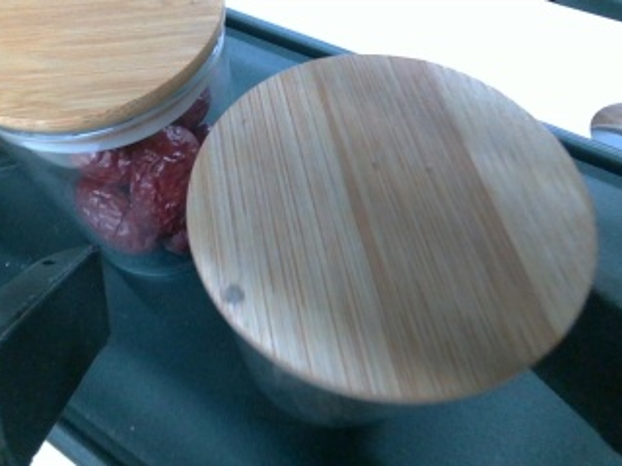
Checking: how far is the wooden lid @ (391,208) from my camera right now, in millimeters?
It's about 72 mm away.
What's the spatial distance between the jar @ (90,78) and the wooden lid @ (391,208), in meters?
approx 0.065 m
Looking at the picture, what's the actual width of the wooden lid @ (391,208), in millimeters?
The wooden lid @ (391,208): about 66 mm.
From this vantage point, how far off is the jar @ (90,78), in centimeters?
Around 8.6 cm.
